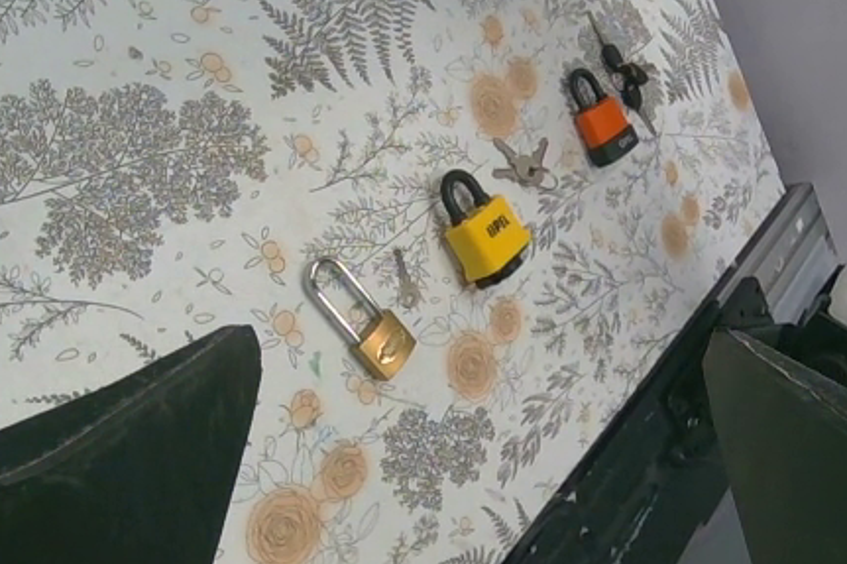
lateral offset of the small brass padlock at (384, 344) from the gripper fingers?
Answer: 5.5 centimeters to the left
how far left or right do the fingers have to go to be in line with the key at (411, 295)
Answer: 4.4 centimeters to the left
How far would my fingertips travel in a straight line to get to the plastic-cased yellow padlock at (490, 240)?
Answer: 30.5 centimeters
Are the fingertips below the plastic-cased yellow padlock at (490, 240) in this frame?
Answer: yes
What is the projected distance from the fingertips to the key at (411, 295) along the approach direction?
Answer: 18.1 centimeters
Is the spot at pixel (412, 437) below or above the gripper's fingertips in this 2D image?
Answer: below
